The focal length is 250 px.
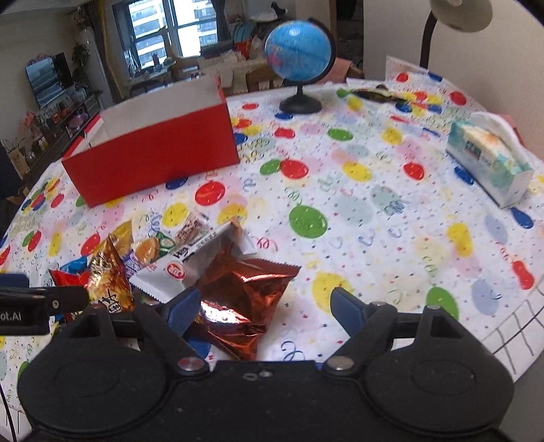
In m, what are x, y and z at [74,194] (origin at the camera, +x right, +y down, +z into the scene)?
(-0.402, -0.078, 0.413)

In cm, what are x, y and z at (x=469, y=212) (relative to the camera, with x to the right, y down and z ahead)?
(28.5, -2.7, 27.1)

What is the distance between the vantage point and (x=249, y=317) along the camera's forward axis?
184mm

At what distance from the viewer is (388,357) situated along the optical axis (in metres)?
0.055

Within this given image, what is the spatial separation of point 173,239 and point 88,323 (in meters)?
0.210

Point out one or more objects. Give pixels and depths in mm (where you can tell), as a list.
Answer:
- tissue pack (489, 163)
- table (390, 217): 285 mm
- copper foil bag (238, 299): 185 mm
- silver-white sachet (170, 272): 193 mm
- globe (299, 51): 381 mm

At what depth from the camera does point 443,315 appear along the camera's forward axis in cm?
7.3

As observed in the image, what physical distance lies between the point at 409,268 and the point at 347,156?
0.211 metres

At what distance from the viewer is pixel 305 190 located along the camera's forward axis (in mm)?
330

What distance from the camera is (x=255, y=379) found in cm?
5.2

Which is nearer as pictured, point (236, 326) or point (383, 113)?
point (236, 326)

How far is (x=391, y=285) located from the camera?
225 mm

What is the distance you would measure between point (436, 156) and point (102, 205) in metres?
0.583

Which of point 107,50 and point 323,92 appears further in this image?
point 107,50

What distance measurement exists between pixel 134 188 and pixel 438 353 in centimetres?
42.4

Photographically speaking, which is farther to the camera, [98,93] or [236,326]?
[98,93]

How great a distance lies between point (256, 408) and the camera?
0.141ft

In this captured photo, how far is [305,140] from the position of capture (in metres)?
0.422
